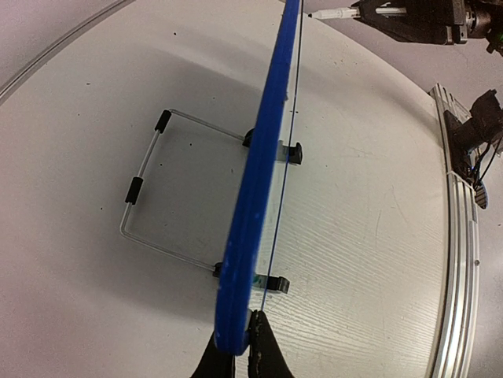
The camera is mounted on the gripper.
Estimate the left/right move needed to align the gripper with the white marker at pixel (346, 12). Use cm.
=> right: 9
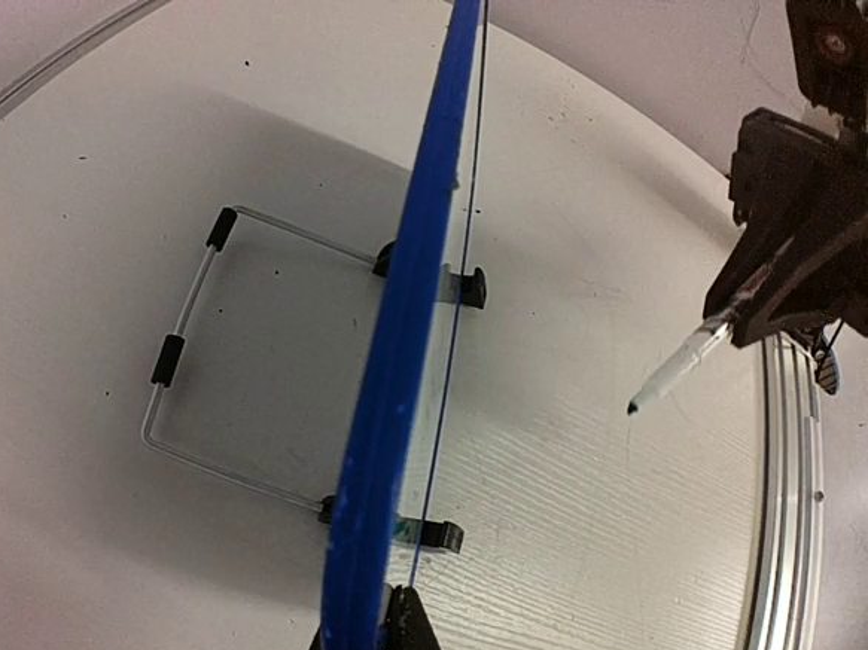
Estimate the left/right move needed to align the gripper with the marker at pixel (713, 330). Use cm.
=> right: 11
